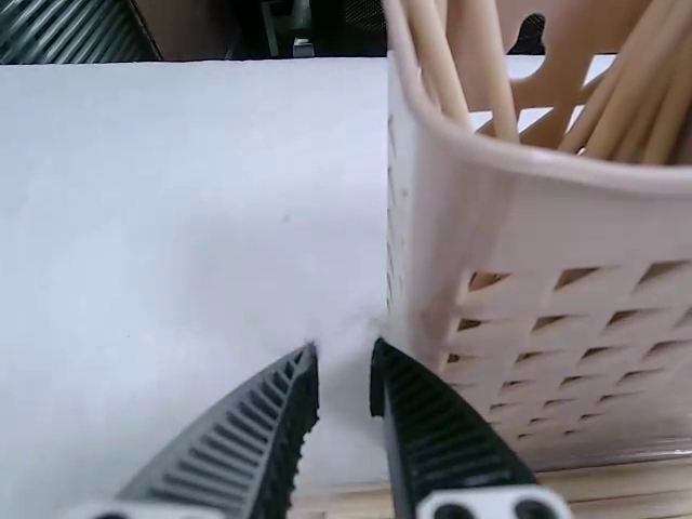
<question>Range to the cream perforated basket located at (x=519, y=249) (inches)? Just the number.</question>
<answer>3.4</answer>
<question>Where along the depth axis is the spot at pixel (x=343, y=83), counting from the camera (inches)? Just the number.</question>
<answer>14.5</answer>
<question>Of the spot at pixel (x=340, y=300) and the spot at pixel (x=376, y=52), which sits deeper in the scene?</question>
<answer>spot at pixel (x=376, y=52)</answer>
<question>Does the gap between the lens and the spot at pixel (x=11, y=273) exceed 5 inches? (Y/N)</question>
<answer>Y</answer>
